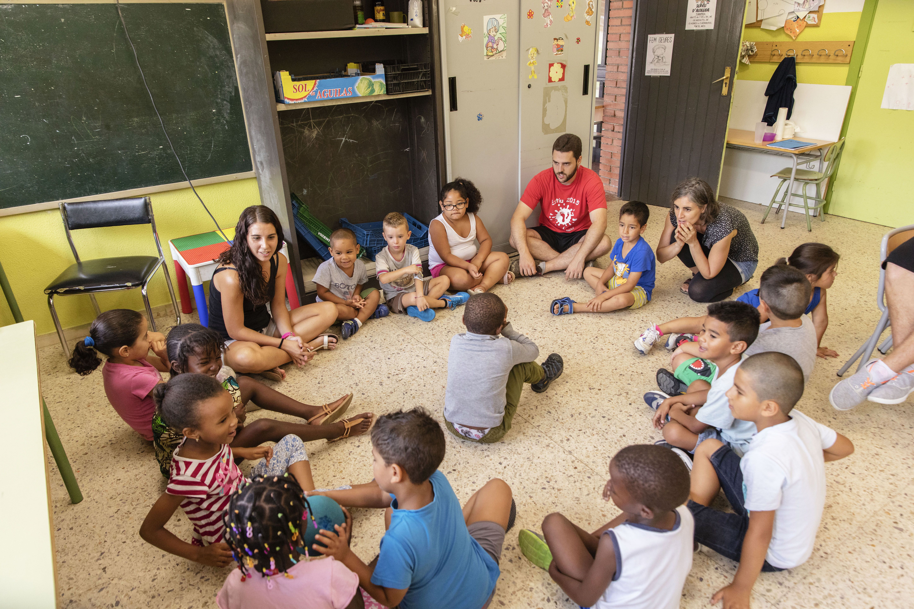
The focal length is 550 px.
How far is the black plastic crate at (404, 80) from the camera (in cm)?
334.8
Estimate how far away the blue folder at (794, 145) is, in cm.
425.0
